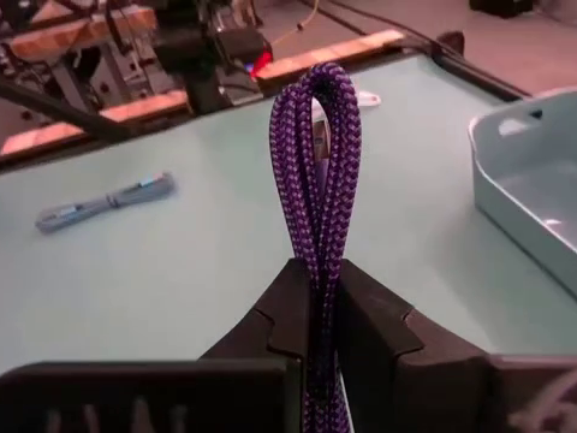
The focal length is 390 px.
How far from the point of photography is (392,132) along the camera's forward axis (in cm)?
48.4

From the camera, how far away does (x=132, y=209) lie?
457 mm

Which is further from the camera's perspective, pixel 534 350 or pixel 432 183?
pixel 432 183

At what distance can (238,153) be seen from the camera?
1.669 feet

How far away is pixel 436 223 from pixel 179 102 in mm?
462

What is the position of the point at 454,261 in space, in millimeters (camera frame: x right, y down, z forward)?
(139, 37, 325)

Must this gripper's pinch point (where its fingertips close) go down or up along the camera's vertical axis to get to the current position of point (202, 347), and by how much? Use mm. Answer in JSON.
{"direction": "down", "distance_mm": 84}

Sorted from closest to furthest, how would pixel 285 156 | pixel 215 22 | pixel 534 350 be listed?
pixel 285 156 < pixel 534 350 < pixel 215 22

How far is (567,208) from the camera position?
342 millimetres

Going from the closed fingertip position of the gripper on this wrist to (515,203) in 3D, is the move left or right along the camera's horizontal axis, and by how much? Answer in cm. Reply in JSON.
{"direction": "right", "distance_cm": 16.4}

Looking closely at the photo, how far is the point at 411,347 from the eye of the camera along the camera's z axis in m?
0.061

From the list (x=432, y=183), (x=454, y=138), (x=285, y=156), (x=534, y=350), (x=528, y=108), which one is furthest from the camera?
(x=454, y=138)

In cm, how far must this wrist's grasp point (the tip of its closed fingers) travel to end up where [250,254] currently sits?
26.7

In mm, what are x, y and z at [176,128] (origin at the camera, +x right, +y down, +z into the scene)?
(-169, -133, 585)

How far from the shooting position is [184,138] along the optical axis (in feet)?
1.827

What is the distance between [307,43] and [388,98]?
273.3 cm

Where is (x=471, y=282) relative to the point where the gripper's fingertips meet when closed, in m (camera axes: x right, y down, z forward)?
(0.134, 0.034, 0.197)

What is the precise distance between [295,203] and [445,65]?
0.577 m

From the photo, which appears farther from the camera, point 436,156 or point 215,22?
point 215,22

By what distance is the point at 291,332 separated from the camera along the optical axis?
0.066m

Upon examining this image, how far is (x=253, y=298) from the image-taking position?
0.332m

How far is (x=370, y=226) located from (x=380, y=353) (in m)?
0.313

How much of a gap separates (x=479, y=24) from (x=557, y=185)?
121.94 inches

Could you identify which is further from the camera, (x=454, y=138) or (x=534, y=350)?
(x=454, y=138)

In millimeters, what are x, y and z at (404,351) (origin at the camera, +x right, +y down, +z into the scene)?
(18, 21, 60)

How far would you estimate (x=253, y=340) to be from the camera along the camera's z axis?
0.063 meters

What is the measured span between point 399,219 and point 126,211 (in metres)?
0.308
